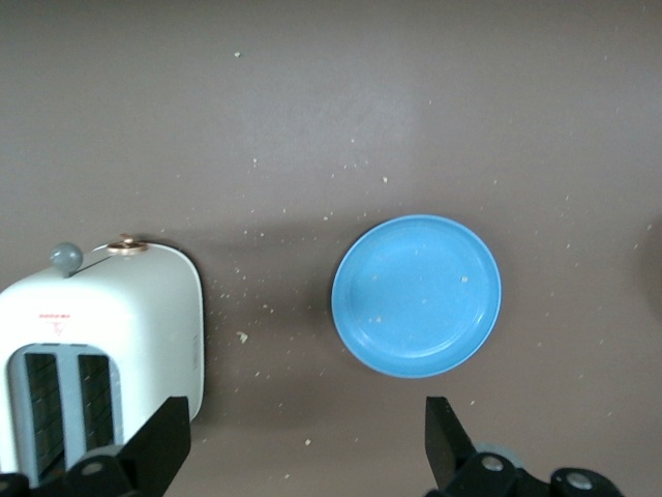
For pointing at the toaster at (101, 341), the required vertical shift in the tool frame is down.
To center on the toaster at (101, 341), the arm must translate left.
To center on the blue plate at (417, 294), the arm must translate right.
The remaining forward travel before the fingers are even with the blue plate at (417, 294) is 12.6 in.
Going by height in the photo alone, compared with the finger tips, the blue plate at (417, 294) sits higher.
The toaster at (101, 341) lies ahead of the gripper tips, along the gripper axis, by 5.9 in.
